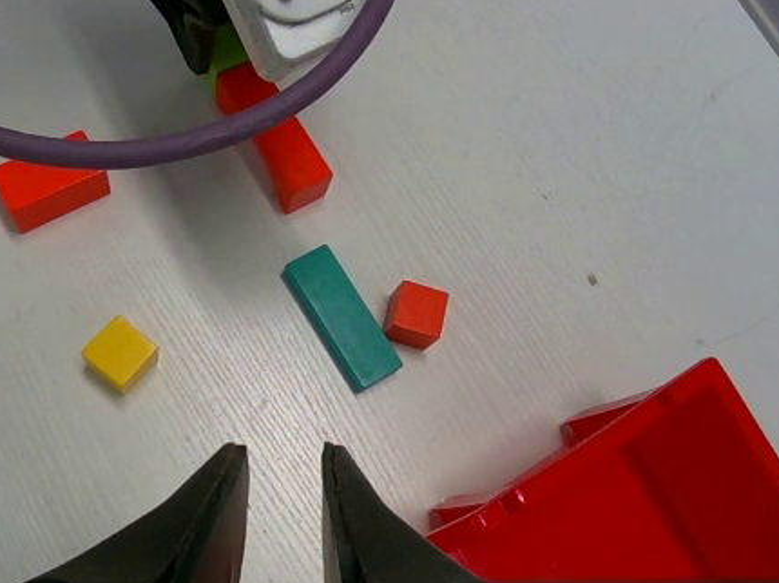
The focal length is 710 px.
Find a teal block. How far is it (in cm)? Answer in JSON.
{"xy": [316, 277], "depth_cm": 36.2}
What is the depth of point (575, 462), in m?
0.292
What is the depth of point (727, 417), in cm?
31.5
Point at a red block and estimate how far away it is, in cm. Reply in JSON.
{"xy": [37, 192], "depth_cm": 33.4}
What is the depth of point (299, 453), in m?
0.353
